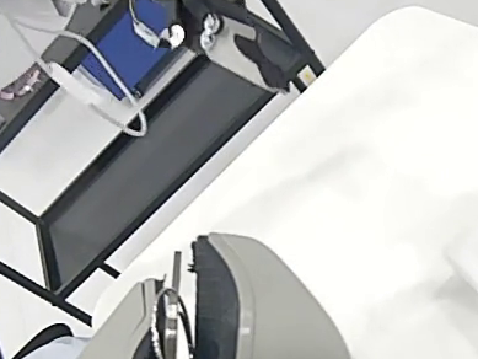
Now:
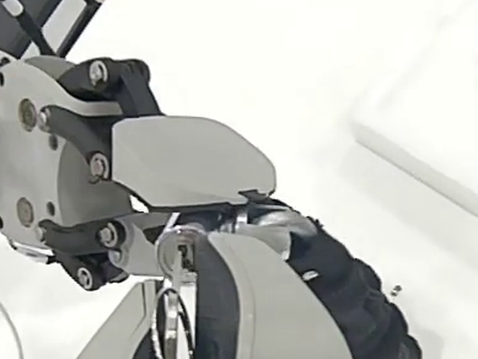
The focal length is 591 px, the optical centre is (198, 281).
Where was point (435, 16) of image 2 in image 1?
out of view
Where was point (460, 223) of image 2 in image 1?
out of view
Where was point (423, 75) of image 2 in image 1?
out of view
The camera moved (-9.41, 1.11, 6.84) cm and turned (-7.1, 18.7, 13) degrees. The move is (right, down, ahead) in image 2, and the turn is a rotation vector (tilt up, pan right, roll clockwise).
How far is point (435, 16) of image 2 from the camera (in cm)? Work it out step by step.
Match in image 1: out of view, so can't triangulate
Depth by eye ≈ 45.4 cm
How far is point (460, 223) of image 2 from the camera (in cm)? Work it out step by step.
Match in image 1: out of view, so can't triangulate
Depth by eye ≈ 44.1 cm
